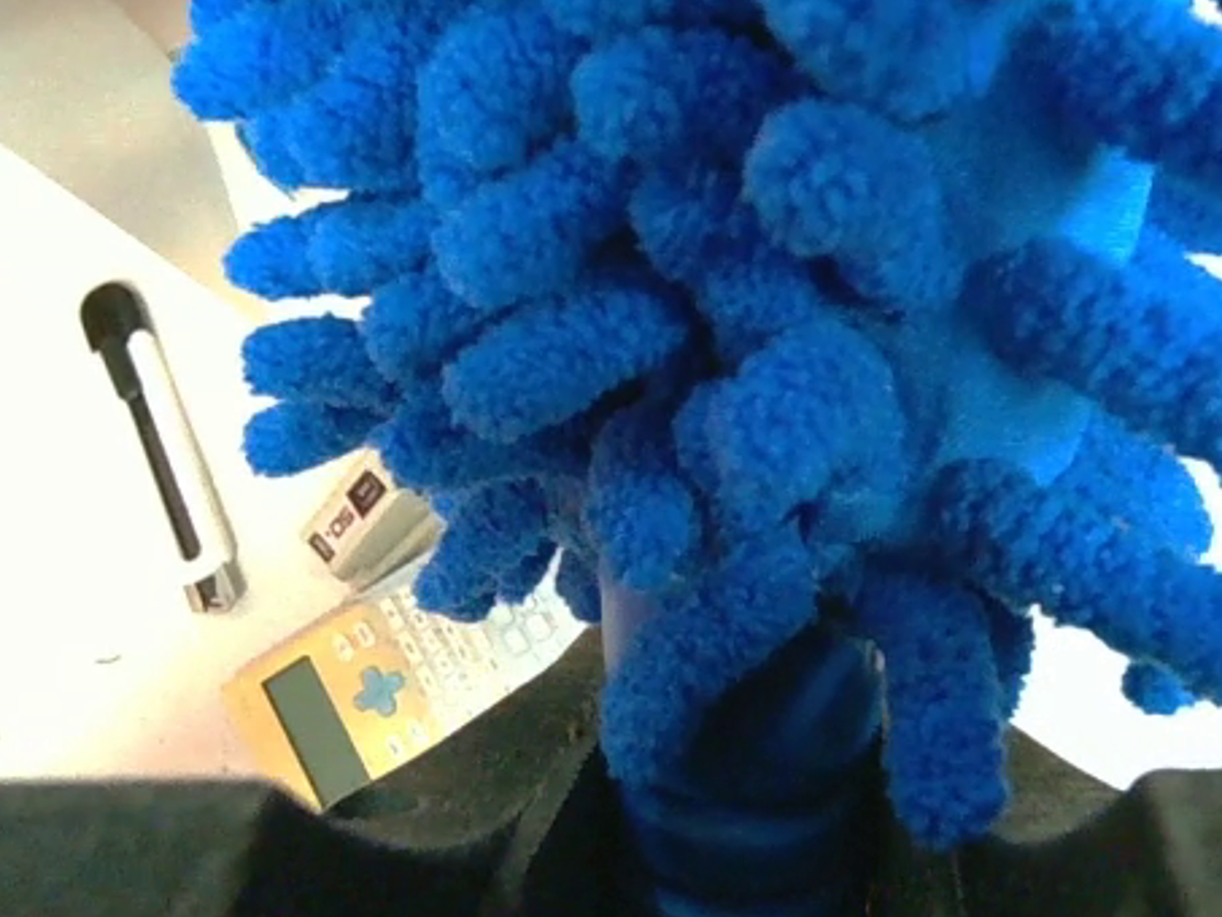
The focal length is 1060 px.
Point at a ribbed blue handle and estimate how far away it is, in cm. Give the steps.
Position in the image: (743, 853)
Edges: (618, 867), (863, 885)
Apparent size = √((863 − 618)² + (885 − 867)²) = 246 px
True size ≈ 2.2 cm
Distance = focal length × true size / apparent size = 1060 × 2.2 / 246 = 9.5 cm
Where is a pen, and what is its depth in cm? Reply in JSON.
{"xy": [114, 316], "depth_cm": 47.5}
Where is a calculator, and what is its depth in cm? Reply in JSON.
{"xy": [384, 678], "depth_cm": 42.3}
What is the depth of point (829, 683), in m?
0.082
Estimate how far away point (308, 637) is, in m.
0.431
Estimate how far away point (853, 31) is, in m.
0.055
